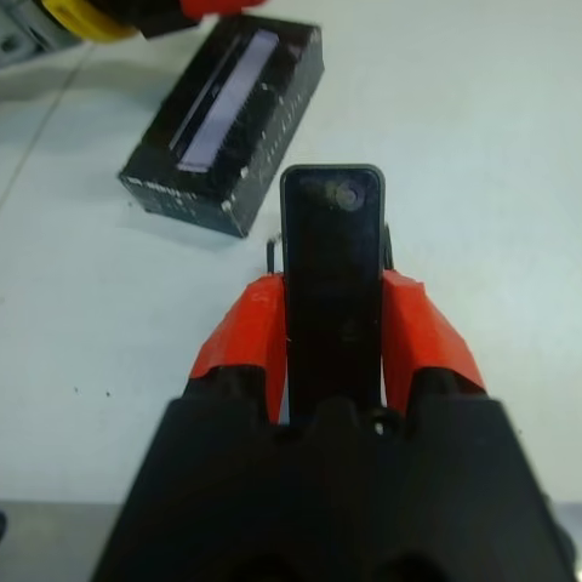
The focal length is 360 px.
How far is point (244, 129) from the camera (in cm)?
16.1
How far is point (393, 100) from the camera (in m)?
0.197
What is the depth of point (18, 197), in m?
0.186
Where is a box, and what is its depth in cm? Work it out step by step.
Position in the image: (201, 169)
Edges: (173, 91), (287, 144)
Size in the image = √((287 − 173)² + (144 − 91)²) = 126 px
Physical size ≈ 5.8 cm
Distance = focal length × physical size / size in the image = 360 × 5.8 / 126 = 16.6 cm
